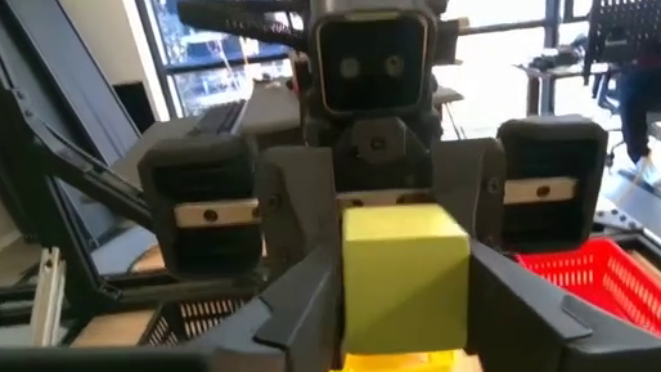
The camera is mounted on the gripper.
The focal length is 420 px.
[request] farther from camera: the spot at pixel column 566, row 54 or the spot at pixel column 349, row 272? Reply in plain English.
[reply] Depth comparison of the spot at pixel column 566, row 54 and the spot at pixel column 349, row 272: the farther is the spot at pixel column 566, row 54.
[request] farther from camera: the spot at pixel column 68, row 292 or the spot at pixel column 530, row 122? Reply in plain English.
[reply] Depth comparison of the spot at pixel column 68, row 292 and the spot at pixel column 530, row 122: the farther is the spot at pixel column 68, row 292.
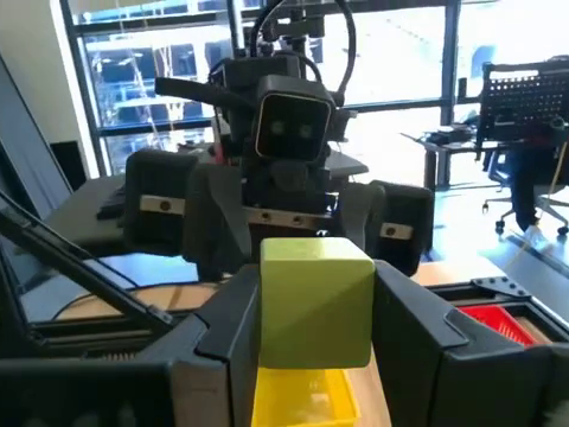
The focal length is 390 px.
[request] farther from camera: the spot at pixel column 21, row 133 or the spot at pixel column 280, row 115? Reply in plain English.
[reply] Depth comparison of the spot at pixel column 21, row 133 and the spot at pixel column 280, row 115: the farther is the spot at pixel column 21, row 133.
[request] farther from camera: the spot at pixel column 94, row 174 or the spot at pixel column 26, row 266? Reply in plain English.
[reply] Depth comparison of the spot at pixel column 94, row 174 and the spot at pixel column 26, row 266: the farther is the spot at pixel column 94, row 174.
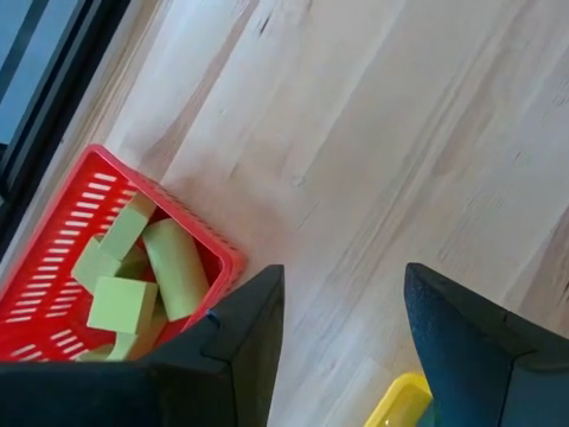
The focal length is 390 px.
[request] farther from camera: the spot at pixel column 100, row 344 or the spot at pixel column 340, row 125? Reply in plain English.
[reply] Depth comparison of the spot at pixel column 100, row 344 and the spot at pixel column 340, row 125: the farther is the spot at pixel column 100, row 344.
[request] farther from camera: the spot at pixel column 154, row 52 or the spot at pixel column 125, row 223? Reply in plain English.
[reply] Depth comparison of the spot at pixel column 154, row 52 and the spot at pixel column 125, row 223: the farther is the spot at pixel column 154, row 52.
